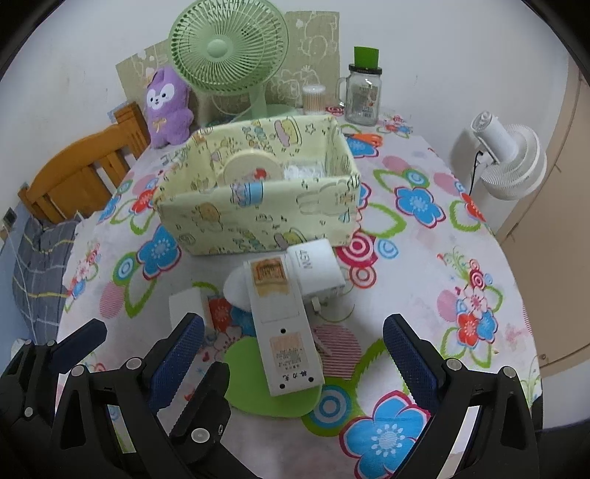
From where this photo was taken, how far away is point (121, 119)?
a: 42 cm
b: 84 cm
a
For this image, is point (382, 413) less than 30 cm away from the camera?
a: Yes
b: No
a
Range to point (246, 130)?
a: 55 cm
b: 27 cm
b
